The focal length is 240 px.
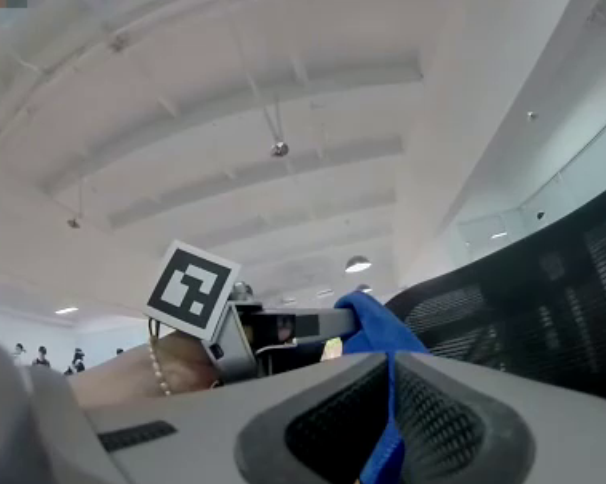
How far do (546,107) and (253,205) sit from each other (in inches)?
191.75

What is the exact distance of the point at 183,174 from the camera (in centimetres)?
376.6

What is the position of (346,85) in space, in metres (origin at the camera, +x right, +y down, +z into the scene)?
(0.374, -1.739, 2.402)

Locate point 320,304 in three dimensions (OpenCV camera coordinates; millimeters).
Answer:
(484, 1904, 7417)

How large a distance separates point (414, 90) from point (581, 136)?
2332 millimetres

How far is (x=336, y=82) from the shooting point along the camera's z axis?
2421 millimetres

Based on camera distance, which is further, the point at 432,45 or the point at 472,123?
the point at 432,45

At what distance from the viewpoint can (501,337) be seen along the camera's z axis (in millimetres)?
154

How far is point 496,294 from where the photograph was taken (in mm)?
173

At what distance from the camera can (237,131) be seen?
3141 millimetres

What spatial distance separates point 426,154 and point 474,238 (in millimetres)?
1887

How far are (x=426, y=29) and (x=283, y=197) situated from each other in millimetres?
3384

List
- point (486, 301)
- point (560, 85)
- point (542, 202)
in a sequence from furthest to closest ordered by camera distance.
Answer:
point (542, 202)
point (560, 85)
point (486, 301)

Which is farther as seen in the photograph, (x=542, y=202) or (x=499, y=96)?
(x=542, y=202)

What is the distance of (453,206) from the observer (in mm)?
2433

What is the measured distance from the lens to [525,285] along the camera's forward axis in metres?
0.148

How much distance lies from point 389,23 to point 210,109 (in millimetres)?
2148

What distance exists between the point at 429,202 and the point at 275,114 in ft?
7.569

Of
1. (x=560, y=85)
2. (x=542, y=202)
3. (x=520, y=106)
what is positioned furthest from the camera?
(x=542, y=202)

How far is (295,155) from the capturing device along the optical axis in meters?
3.592

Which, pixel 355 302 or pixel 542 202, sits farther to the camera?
pixel 542 202

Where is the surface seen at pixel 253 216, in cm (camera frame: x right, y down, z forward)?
(-97.8, -49.4, 496.1)

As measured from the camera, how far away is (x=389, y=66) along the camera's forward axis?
7.498ft
